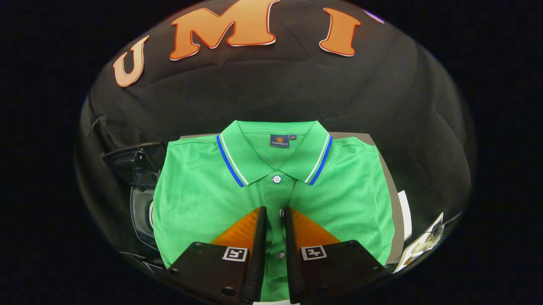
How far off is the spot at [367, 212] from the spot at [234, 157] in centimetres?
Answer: 20.9
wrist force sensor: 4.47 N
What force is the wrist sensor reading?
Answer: The wrist force sensor reads 4.47 N.
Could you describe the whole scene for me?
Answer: A green polo shirt with blue and white stripes along its collar is laid out on a black surface. Above it are large orange letters reading U, M and I, and a gripper with black and orange fingers reaches in from the bottom. The view is rounded by a wide-angle lens, with black around the edges.
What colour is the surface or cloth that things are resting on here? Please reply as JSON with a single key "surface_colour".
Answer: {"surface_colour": "black"}
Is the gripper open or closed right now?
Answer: The gripper is slightly open, with a narrow gap between its fingers.
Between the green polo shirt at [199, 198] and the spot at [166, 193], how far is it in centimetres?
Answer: 6.1
